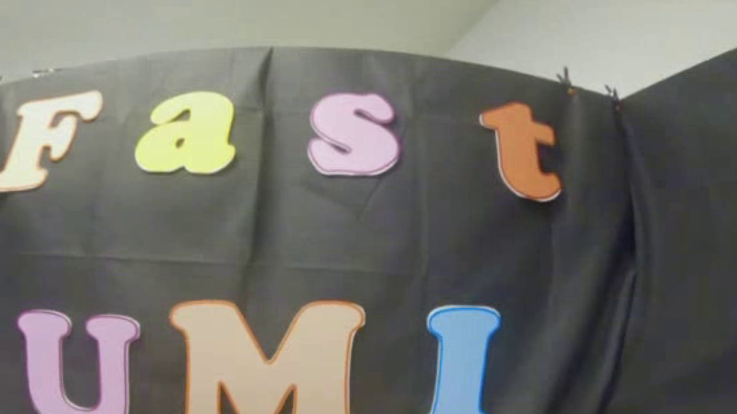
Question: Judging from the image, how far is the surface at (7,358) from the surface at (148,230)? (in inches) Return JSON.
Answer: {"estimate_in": 17.7}

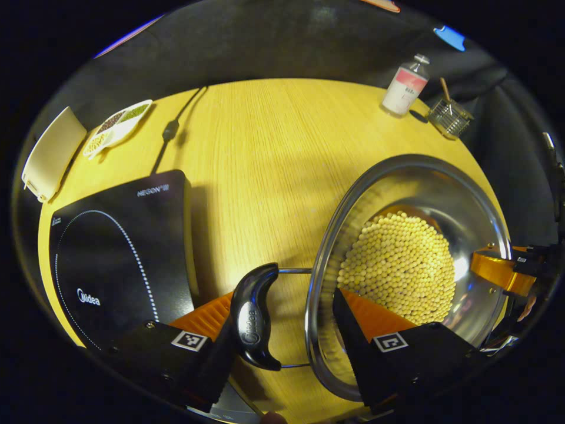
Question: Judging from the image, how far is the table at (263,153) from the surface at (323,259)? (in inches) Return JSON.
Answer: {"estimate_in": 6.7}

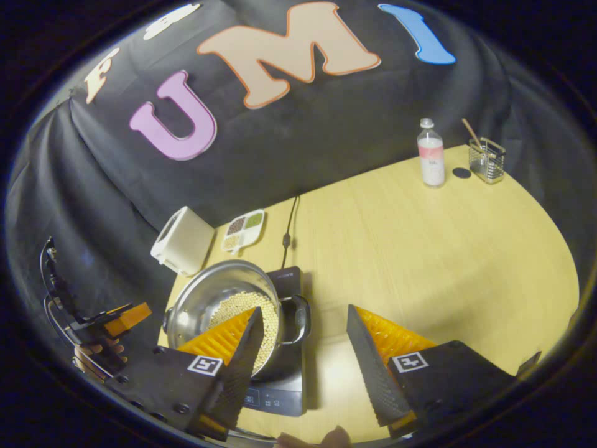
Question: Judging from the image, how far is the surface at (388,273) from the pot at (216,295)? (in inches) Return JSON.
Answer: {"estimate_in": 13.3}

